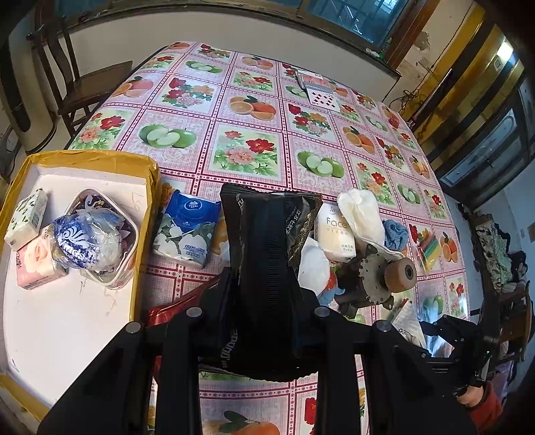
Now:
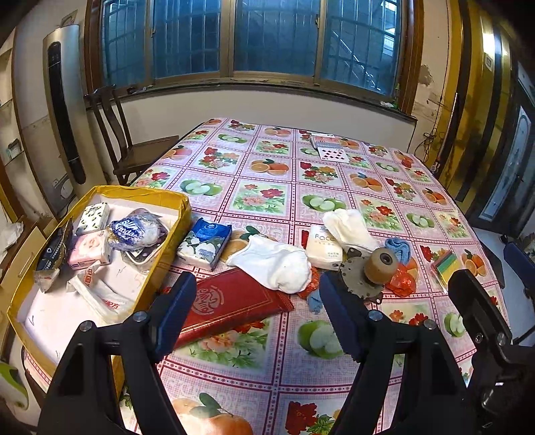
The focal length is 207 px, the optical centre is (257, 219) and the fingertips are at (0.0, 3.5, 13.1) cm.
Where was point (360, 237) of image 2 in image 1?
[373, 228]
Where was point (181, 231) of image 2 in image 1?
[153, 217]
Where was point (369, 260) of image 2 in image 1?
[393, 270]
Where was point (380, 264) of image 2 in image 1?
[405, 279]
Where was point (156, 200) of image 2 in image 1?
[109, 166]
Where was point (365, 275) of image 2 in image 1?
[384, 282]
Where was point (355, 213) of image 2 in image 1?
[368, 196]
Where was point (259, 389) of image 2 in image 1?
[278, 395]
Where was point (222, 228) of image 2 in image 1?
[209, 207]
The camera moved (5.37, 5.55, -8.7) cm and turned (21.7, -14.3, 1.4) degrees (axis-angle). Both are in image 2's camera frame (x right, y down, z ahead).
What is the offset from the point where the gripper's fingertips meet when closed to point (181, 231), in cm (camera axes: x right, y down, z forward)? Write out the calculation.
In image 1: (153, 217)
Lens distortion: small
With the camera's turn undone = (153, 217) rotated by (-21.7, 14.3, -1.4) degrees = (208, 298)
Disparity in y = 298 - 231 = 67 px
Pixels from centre = 298 - 219 = 79 px
Depth = (focal length * move down - pixels from centre * move ahead) / disparity = (207 * 5.55 - 79 * (-8.7)) / 67 = (1148.85 - (-687.3)) / 67 = 1836.15 / 67 = 27.4 cm
Right of the camera ≈ -10.6 cm
Down from the camera ≈ 1.7 cm
From the fingertips = (right, down, depth) - fingertips = (-10.6, 1.7, 27.4) - (0.0, 3.5, 13.1) = (-10.6, -1.8, 14.3) cm
Between the fingers? no
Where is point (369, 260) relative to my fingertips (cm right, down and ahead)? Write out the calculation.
In image 1: (393, 270)
Lens distortion: too large to triangulate
Depth by eye ≈ 18.2 cm
Right of the camera ≈ 11.2 cm
Down from the camera ≈ 4.1 cm
From the fingertips = (right, down, depth) - fingertips = (11.2, 4.1, 18.2) - (0.0, 3.5, 13.1) = (11.2, 0.6, 5.1) cm
Between the fingers? no
